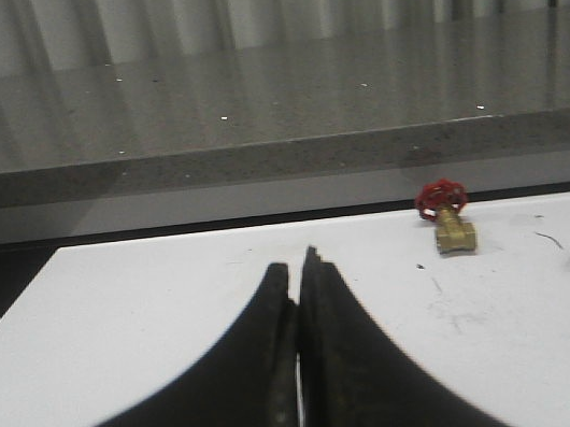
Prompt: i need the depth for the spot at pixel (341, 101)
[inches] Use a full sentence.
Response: Relative to the camera, the spot at pixel (341, 101) sits at a depth of 25.4 in.

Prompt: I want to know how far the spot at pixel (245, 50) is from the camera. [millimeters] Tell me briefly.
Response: The depth of the spot at pixel (245, 50) is 1081 mm.

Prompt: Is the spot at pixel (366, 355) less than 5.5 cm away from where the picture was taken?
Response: No

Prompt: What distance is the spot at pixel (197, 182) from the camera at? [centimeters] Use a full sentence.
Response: The spot at pixel (197, 182) has a depth from the camera of 57.7 cm.

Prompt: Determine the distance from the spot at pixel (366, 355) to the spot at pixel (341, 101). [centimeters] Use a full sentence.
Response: The estimated distance from the spot at pixel (341, 101) to the spot at pixel (366, 355) is 59.0 cm.

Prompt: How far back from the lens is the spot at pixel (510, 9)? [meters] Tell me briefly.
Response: The spot at pixel (510, 9) sits 1.079 m from the camera.

